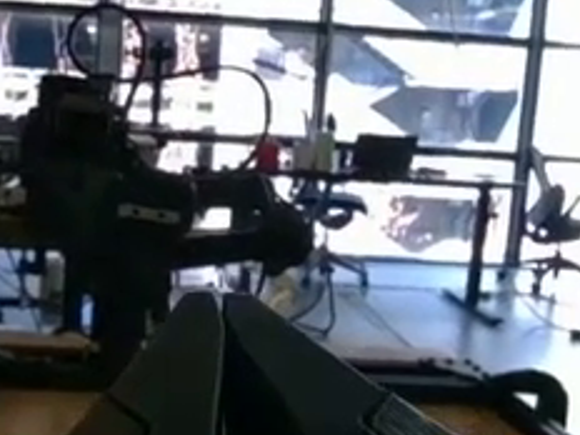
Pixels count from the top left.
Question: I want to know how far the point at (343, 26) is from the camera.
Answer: 495 cm.

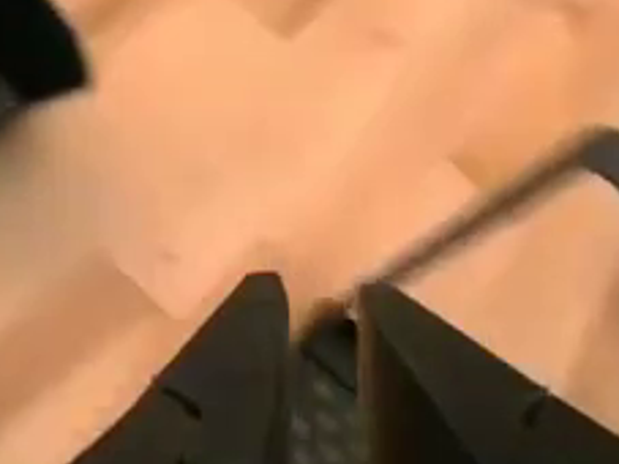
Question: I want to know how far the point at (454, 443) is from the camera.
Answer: 7 cm.

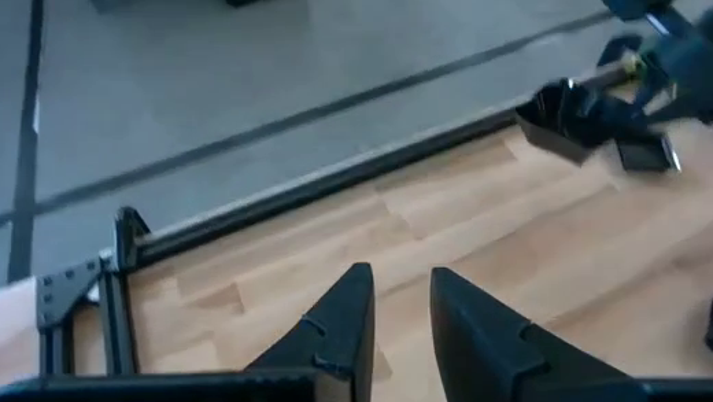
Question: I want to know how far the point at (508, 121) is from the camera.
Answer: 55 cm.

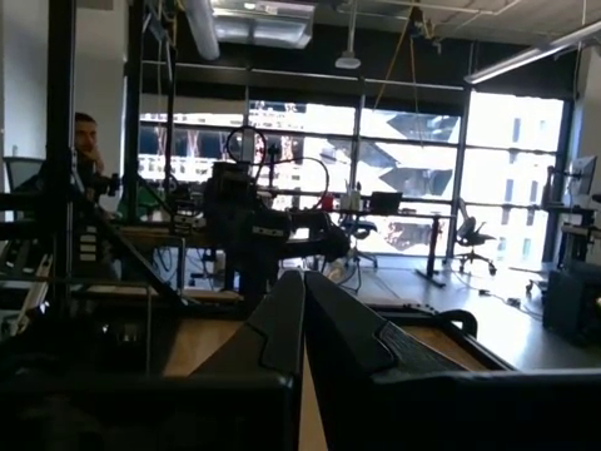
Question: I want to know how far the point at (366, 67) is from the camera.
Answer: 485 cm.

